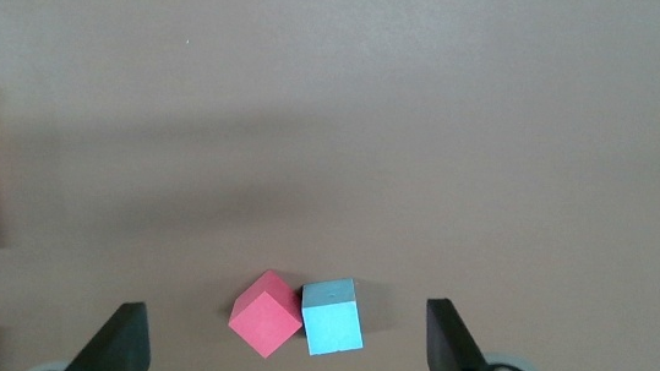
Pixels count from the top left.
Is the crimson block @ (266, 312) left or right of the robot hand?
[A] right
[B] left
[B] left
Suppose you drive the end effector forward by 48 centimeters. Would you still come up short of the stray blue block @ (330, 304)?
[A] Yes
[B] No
[B] No
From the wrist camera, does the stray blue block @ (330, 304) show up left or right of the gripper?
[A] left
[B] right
[B] right
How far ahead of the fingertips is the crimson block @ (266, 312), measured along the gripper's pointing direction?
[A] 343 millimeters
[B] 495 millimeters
[A] 343 millimeters
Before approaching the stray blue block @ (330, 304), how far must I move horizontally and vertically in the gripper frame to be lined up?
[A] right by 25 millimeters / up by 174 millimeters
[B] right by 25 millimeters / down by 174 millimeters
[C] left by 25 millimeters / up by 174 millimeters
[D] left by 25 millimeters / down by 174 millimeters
[B] right by 25 millimeters / down by 174 millimeters
